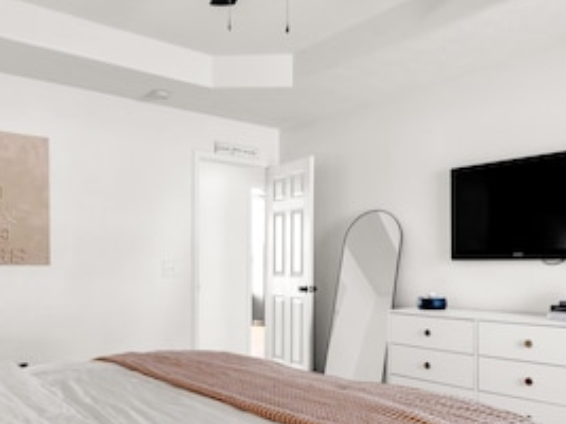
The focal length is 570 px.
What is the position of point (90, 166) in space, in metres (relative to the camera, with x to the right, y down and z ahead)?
(-1.39, -0.31, 4.36)

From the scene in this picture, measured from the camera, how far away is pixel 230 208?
20.2 feet

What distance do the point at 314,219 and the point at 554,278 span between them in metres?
2.16

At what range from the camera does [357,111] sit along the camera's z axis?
15.3 feet

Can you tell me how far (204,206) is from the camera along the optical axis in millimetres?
6028

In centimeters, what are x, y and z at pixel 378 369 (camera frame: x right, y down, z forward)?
(71, 117, 408)

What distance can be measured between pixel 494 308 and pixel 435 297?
416 millimetres

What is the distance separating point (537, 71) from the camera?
3.43 metres

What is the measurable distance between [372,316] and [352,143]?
1.42 metres

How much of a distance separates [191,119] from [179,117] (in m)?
0.12

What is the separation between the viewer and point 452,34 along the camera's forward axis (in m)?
3.23

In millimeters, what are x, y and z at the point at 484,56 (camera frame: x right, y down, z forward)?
(1247, -941, 3530)

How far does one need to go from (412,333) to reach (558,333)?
97 cm

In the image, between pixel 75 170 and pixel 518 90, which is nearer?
pixel 518 90

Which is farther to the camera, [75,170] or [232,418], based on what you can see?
[75,170]

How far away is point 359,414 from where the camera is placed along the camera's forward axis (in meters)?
1.49

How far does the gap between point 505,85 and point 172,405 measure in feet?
9.57

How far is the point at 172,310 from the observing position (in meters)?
4.65

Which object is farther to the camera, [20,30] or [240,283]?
[240,283]

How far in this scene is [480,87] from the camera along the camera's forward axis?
147 inches

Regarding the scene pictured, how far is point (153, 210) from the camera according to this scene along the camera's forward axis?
463 cm

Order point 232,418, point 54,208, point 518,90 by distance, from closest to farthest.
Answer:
point 232,418 → point 518,90 → point 54,208

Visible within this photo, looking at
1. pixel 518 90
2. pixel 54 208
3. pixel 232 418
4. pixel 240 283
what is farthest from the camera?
pixel 240 283
